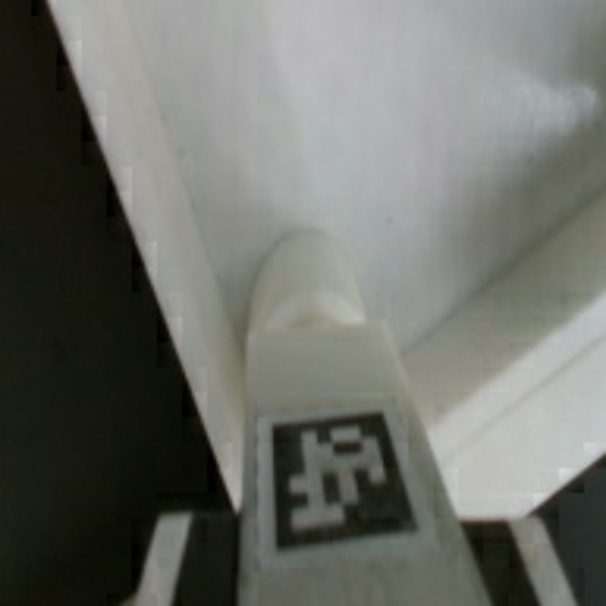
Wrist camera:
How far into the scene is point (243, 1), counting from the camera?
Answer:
Approximately 123 millimetres.
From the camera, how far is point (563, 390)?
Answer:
Approximately 128 millimetres.
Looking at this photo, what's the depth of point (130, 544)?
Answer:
Approximately 158 millimetres.
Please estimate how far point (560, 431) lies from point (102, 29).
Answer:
Approximately 123 millimetres.
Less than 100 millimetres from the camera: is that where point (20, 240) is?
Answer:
No.
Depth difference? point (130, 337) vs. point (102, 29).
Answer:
Approximately 41 millimetres.
